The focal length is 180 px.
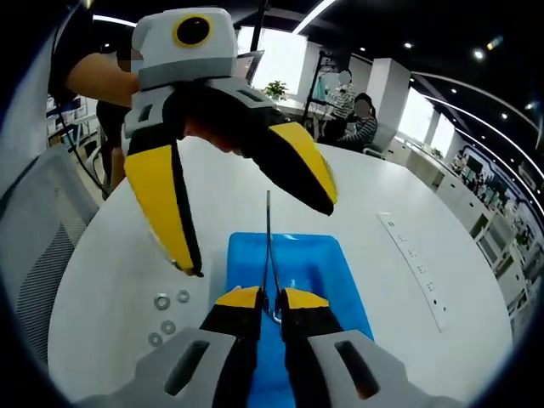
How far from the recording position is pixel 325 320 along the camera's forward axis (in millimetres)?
69

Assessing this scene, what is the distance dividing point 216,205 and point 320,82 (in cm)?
177.8

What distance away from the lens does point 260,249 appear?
19.2 cm

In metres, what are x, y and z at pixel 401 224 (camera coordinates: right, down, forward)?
(0.302, 0.040, 0.343)

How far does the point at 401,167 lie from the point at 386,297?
2.869 feet

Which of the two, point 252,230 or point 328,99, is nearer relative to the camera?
point 252,230

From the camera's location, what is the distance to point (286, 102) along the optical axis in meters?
2.404

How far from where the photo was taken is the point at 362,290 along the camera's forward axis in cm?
20.3

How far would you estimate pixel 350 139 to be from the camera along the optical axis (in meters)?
1.791

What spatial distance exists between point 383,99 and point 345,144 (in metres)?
2.428

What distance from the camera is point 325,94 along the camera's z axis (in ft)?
4.857

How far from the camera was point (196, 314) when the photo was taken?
14.9cm

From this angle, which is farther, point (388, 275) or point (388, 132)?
point (388, 132)

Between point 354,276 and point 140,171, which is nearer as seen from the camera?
point 140,171

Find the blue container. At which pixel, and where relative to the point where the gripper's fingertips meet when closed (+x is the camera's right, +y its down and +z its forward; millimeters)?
(323, 264), offset (58, 9, 82)

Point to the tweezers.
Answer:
(269,246)

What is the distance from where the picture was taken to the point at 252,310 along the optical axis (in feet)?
0.249

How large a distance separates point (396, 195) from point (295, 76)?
413.9cm

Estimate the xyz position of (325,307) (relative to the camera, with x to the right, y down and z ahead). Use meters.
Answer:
(0.027, 0.052, 0.081)
